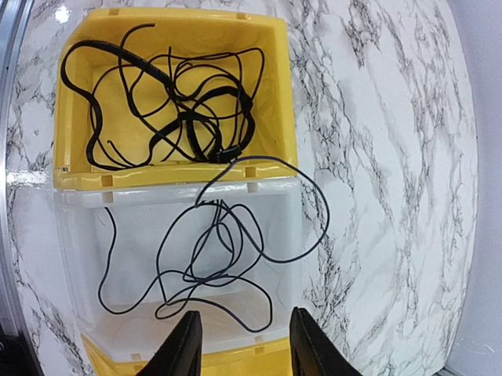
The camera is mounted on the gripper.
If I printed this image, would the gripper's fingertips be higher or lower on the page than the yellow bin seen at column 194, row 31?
In the image, the gripper's fingertips appear lower than the yellow bin seen at column 194, row 31.

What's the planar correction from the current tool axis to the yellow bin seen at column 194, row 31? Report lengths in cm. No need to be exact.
The in-plane displacement from the gripper axis to the yellow bin seen at column 194, row 31 amounts to 4 cm left and 11 cm up.

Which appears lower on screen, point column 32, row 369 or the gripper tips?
In the picture, point column 32, row 369 appears lower than the gripper tips.

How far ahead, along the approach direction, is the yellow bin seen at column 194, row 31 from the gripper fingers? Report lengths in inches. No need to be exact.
For the fingertips to be even with the yellow bin seen at column 194, row 31, the arm must advance 6 in.

